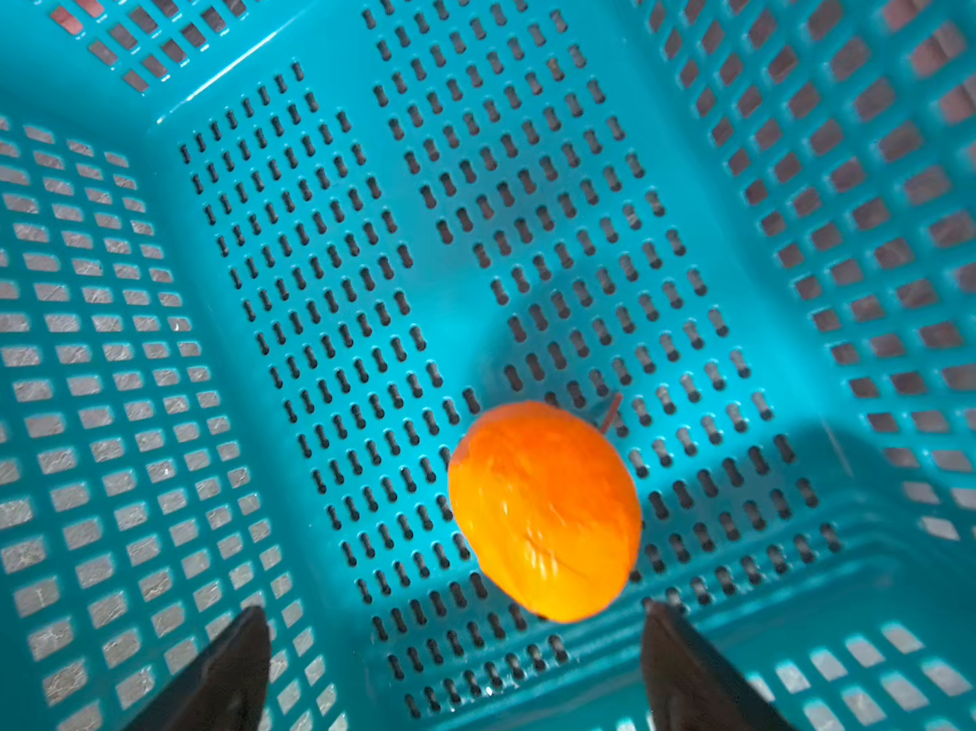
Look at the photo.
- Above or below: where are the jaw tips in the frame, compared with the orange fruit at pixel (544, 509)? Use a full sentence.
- In the frame, the jaw tips are below the orange fruit at pixel (544, 509).
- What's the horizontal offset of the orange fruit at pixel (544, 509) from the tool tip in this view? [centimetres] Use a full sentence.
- The left-right offset of the orange fruit at pixel (544, 509) with respect to the end effector is 2.6 centimetres right.
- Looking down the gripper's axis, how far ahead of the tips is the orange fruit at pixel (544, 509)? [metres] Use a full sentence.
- The axial distance from the jaws to the orange fruit at pixel (544, 509) is 0.030 metres.
